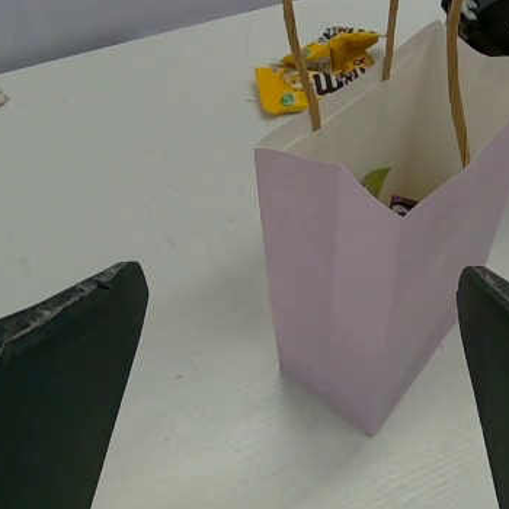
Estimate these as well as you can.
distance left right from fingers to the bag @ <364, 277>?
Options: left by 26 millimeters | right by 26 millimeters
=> right by 26 millimeters
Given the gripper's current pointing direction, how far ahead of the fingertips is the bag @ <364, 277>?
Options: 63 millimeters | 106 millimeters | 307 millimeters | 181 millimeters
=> 63 millimeters
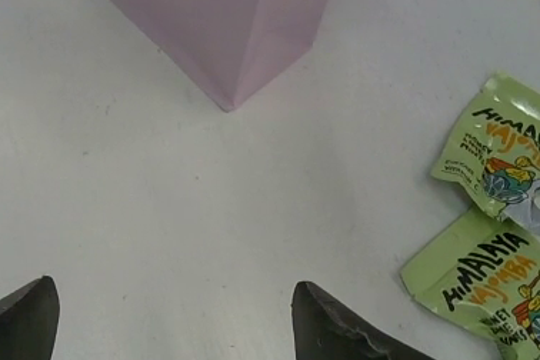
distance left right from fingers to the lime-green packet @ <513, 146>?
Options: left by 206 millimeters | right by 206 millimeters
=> right by 206 millimeters
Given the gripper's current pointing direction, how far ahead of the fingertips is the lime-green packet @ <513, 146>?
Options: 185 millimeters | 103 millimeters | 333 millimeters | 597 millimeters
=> 185 millimeters
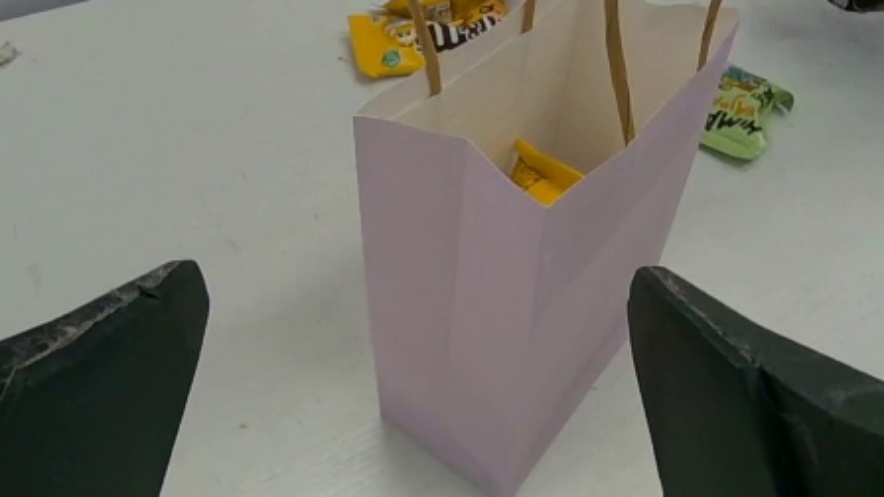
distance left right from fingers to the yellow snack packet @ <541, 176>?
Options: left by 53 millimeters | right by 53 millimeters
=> right by 53 millimeters
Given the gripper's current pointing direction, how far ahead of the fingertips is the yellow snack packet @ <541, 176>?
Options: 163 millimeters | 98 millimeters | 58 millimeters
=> 163 millimeters
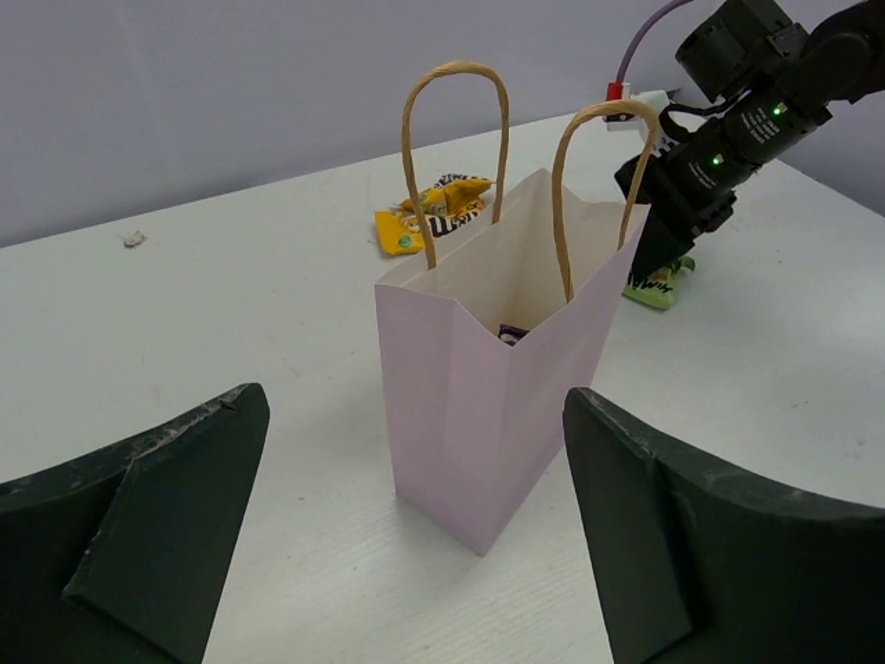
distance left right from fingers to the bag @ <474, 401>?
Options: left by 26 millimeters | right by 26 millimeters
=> right by 26 millimeters
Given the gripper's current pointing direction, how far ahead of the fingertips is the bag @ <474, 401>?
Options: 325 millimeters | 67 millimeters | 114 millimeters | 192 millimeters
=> 67 millimeters
